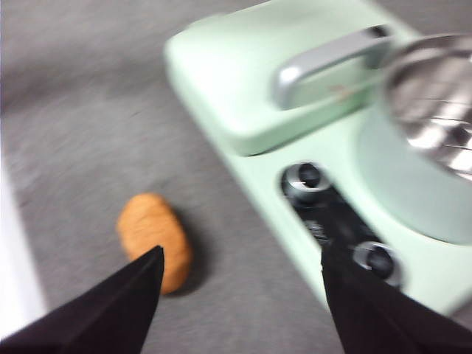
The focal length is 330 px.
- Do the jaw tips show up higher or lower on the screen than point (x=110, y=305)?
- The jaw tips are higher in the shot.
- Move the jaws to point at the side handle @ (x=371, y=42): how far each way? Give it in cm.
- Shift 11.4 centimetres to the right and 7.5 centimetres up.
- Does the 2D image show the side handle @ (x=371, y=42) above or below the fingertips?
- The side handle @ (x=371, y=42) appears above the fingertips in the 2D image.
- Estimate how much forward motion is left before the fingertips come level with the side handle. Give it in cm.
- 21.4 centimetres forward.
